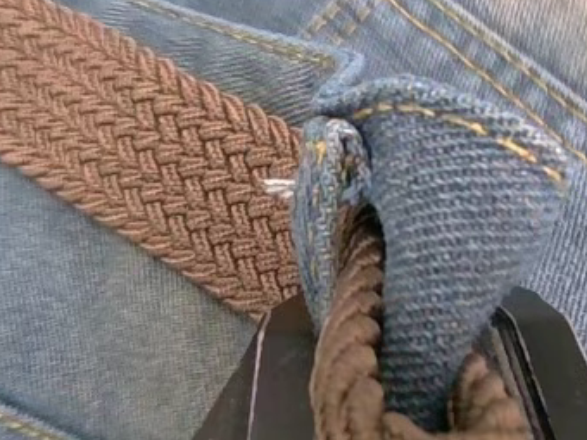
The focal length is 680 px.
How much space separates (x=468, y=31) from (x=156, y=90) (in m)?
0.06

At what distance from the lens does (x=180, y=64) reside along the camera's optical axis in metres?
0.12

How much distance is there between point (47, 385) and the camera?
10.3cm

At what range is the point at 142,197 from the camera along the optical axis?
106 millimetres

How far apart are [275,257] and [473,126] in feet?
0.13

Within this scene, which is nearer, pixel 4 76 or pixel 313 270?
pixel 313 270

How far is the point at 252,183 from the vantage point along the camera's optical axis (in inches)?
3.99

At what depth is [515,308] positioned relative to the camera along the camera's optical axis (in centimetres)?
7.4

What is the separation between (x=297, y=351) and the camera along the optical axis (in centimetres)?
6.9

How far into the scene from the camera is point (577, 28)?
4.52 inches

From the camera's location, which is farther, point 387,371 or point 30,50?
point 30,50

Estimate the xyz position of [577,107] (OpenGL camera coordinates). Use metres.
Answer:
(0.047, 0.019, -0.109)

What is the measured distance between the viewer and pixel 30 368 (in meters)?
0.10

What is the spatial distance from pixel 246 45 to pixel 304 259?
0.05 metres

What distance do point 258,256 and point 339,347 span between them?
3.8 centimetres

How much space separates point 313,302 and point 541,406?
1.03 inches

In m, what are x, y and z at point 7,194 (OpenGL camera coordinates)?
(-0.047, 0.004, -0.117)

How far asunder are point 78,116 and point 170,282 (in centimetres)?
3.1

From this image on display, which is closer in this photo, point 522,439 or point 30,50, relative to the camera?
point 522,439

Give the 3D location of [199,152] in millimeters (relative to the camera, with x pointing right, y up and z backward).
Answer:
(-14, 10, -105)

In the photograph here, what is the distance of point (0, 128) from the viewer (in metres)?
0.12
